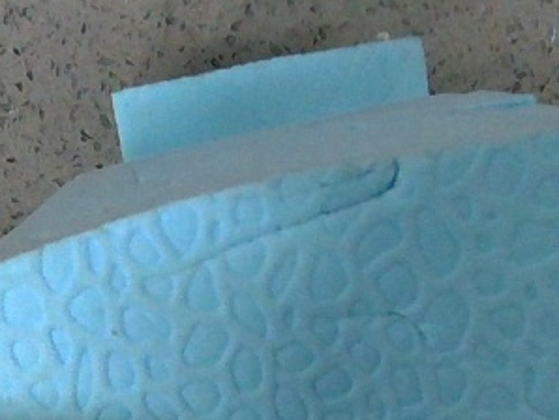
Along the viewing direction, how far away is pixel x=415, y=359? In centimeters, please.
Roughly 6.4 centimeters.
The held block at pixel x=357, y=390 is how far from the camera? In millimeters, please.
I'd estimate 64 millimeters.
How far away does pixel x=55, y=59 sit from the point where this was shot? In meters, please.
That's 0.187 meters.
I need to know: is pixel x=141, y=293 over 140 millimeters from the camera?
no
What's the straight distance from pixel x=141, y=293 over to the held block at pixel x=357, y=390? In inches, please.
Somewhere around 0.8 inches.
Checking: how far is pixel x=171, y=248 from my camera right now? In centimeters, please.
That's 6.3 centimeters.
